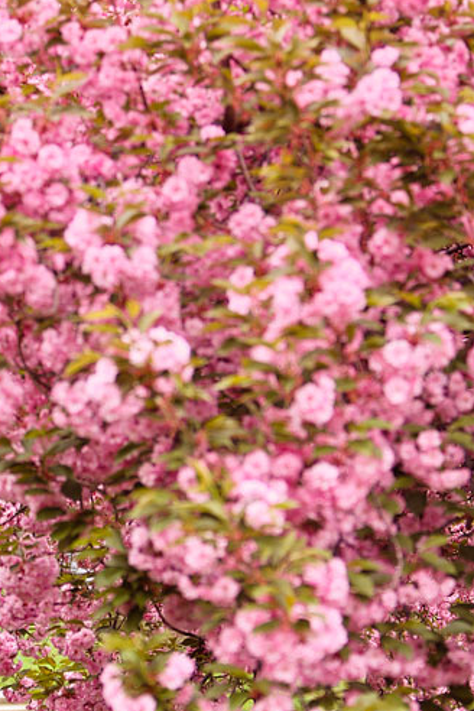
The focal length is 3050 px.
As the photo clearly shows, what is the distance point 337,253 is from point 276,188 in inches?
39.6

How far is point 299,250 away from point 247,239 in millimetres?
798

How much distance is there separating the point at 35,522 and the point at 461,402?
1945 millimetres

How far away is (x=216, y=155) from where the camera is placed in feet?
28.8

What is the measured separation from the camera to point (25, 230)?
8246 mm

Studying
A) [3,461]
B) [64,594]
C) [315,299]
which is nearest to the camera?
[315,299]

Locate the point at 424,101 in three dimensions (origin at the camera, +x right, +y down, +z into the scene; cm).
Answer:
(49, -67, 810)

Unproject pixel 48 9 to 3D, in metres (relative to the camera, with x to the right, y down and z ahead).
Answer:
(-0.57, -1.05, 9.26)

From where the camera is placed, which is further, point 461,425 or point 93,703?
point 93,703

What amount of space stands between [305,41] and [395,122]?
13.7 inches

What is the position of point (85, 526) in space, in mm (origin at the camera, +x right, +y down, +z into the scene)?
(-461, 523, 9305)

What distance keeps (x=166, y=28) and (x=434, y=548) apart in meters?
1.65

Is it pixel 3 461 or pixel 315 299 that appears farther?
pixel 3 461

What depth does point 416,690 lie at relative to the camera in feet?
36.8

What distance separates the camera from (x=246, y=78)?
8209 mm

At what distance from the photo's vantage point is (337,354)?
25.3 ft

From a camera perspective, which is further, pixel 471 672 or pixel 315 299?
pixel 471 672

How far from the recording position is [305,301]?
7.58 meters

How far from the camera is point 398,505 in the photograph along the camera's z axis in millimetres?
7946

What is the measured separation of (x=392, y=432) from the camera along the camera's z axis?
827cm

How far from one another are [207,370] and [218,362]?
2.0 inches

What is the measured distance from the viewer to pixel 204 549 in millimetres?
7155

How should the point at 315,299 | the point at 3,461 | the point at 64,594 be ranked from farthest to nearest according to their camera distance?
the point at 64,594 → the point at 3,461 → the point at 315,299
